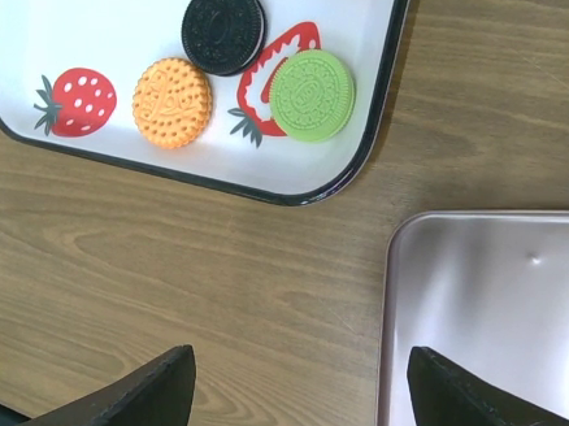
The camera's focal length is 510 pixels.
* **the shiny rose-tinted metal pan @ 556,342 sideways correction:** 0.12 m right
